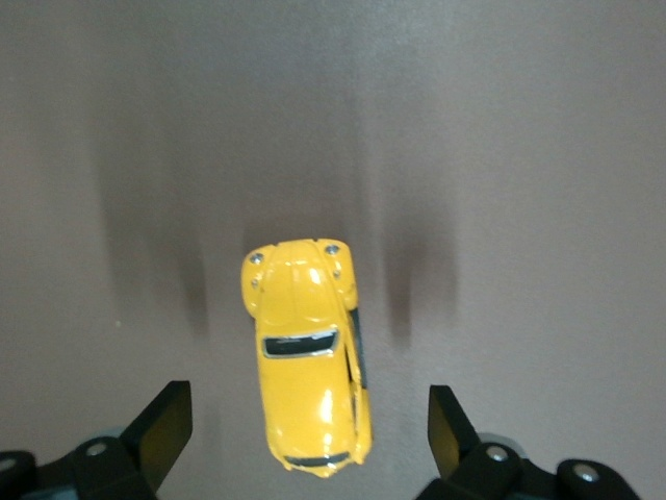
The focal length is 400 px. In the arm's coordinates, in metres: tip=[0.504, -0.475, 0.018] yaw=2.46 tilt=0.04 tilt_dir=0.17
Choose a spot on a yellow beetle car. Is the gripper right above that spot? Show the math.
Yellow beetle car: pixel (306, 355)
Going straight down, the gripper lands at: (311, 407)
Error right in the image ≈ 0.000 m
Error up in the image ≈ 0.025 m
Image right, in the arm's axes = (cos(yaw), sin(yaw)) = (cos(2.46), sin(2.46)) = (-0.777, 0.630)
Image up, in the arm's axes = (-sin(yaw), cos(yaw)) = (-0.630, -0.777)
Move = error right · image right + error up · image up = 0.000 · (-0.777, 0.630) + 0.025 · (-0.630, -0.777) = (-0.016, -0.019) m
Goal = tip + move = (0.504, -0.475) + (-0.016, -0.019) = (0.488, -0.494) m
Length of the move = √((-0.016)² + (-0.019)²) = 0.025 m
Lined up (within 0.02 m)? 0.025 ≥ 0.02, so no
